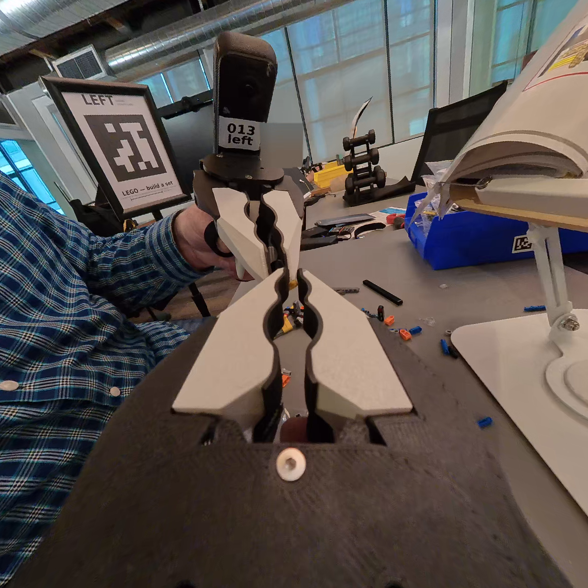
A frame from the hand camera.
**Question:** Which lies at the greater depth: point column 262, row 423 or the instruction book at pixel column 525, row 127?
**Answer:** Point column 262, row 423.

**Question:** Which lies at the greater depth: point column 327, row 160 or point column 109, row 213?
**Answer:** Point column 327, row 160.

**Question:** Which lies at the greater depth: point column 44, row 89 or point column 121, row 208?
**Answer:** Point column 44, row 89.

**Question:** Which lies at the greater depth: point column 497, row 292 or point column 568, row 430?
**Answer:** Point column 497, row 292.

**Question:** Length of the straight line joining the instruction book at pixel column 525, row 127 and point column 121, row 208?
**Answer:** Roughly 82.1 centimetres.

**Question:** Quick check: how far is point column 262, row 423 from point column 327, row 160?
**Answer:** Roughly 536.8 centimetres.

